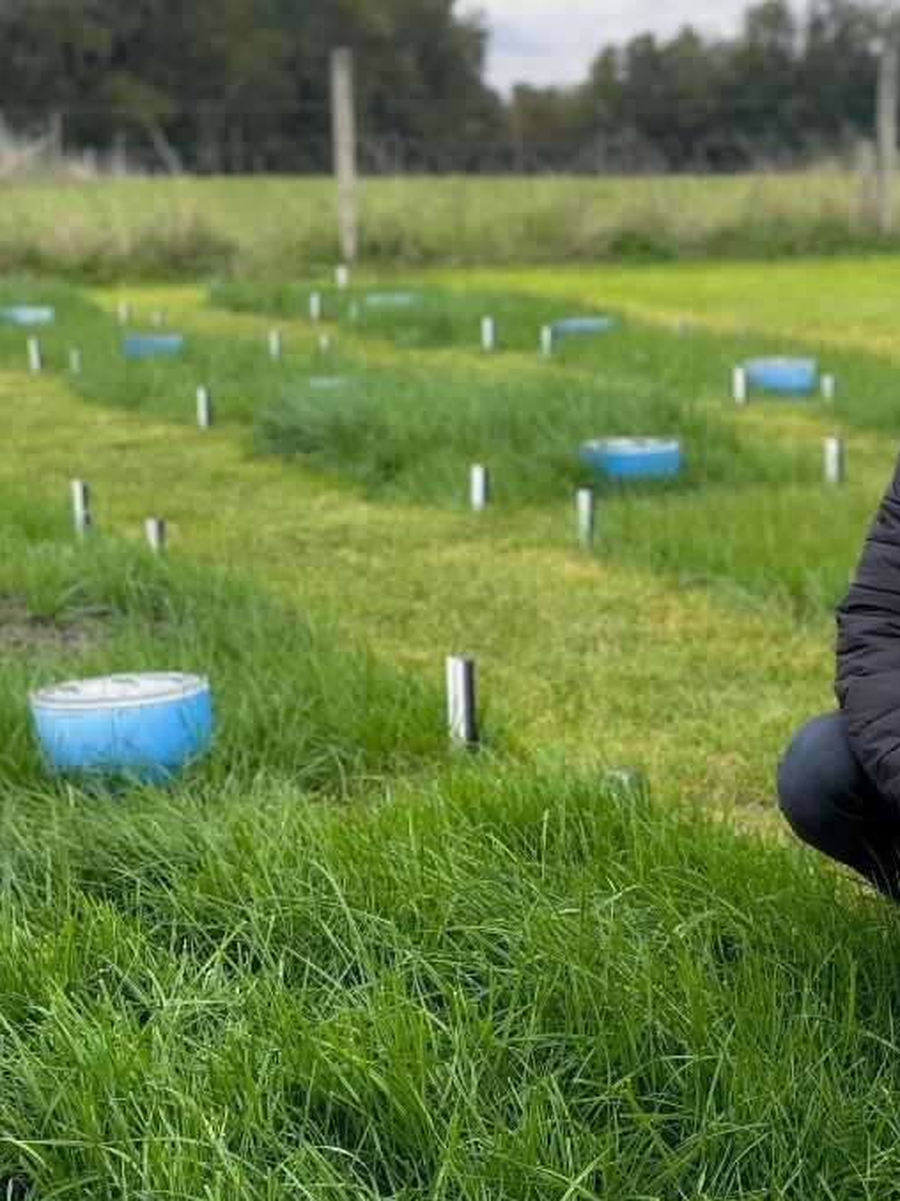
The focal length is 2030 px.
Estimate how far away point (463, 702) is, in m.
3.78
